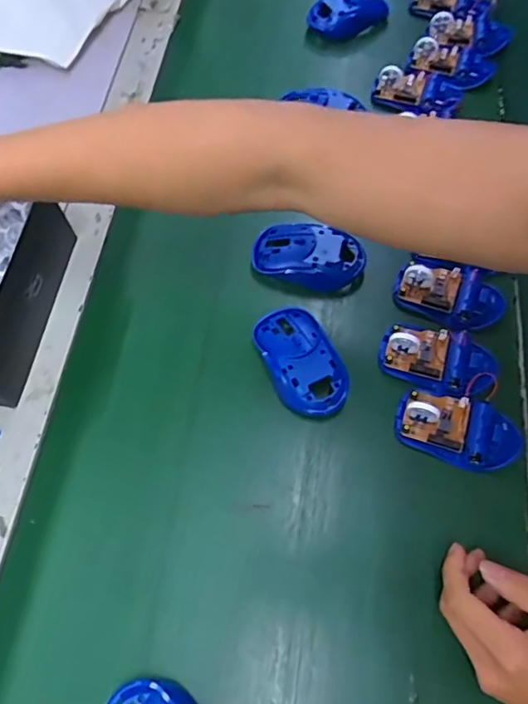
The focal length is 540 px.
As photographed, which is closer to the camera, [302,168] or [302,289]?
[302,168]

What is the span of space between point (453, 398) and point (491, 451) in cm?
5.2

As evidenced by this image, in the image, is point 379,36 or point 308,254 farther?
point 379,36

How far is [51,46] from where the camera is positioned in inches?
24.68

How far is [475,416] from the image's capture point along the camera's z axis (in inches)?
17.22

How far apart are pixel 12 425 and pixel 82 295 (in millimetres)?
137

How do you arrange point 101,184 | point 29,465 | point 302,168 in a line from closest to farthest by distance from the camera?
1. point 302,168
2. point 101,184
3. point 29,465

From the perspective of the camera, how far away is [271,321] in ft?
1.571

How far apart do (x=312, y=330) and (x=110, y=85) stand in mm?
403

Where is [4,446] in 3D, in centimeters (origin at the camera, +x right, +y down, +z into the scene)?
(-21.9, 7.9, 45.2)

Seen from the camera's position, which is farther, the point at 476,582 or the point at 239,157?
the point at 476,582

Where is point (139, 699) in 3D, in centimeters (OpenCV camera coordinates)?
(-8.2, 23.0, 35.4)

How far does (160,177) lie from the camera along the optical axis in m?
0.352

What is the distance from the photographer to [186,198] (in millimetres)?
364

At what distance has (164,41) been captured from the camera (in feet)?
2.146

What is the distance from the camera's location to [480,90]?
1.974 feet

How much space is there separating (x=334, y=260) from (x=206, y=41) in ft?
2.221

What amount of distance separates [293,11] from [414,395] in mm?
755

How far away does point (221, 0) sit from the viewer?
890 millimetres

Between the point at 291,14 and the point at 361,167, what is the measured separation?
0.755 metres

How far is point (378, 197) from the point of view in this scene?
0.303m

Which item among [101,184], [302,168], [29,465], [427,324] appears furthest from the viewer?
[427,324]

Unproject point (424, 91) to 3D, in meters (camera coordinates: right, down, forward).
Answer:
(0.176, -0.285, 0.586)
